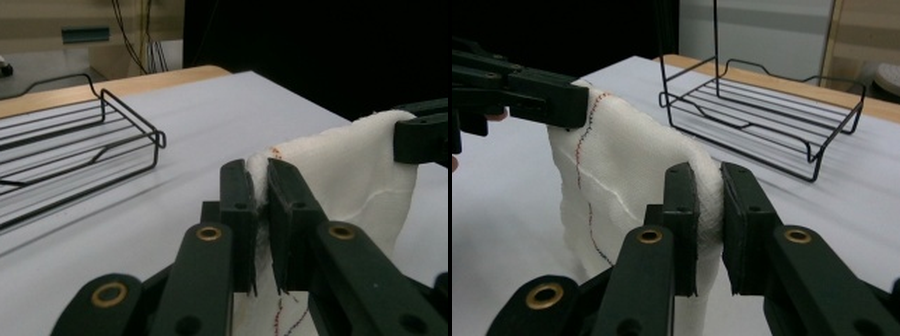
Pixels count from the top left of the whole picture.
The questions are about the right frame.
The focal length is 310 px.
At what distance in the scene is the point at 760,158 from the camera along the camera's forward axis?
13.18 inches

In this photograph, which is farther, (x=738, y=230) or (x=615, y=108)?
(x=615, y=108)

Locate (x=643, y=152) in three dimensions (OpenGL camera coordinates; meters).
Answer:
(-0.016, 0.008, -0.147)

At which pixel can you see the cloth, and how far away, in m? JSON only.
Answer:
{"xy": [622, 174], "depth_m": 0.162}

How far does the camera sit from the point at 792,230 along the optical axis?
7.0cm

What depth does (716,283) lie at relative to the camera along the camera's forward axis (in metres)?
0.224

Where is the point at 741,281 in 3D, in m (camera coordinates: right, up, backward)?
(0.017, -0.030, -0.080)

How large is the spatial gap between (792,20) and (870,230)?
1386mm

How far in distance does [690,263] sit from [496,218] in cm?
28.9

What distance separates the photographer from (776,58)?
1514 mm

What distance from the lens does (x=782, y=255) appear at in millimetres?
63

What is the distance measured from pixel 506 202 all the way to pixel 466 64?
184 mm

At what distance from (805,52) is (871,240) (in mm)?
1380

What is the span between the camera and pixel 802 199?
0.283 m

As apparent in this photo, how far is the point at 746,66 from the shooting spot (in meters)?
1.629

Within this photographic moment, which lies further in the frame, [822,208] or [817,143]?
[817,143]

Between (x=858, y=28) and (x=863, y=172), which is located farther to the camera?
(x=858, y=28)

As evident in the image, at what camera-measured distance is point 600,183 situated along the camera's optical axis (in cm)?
17.1
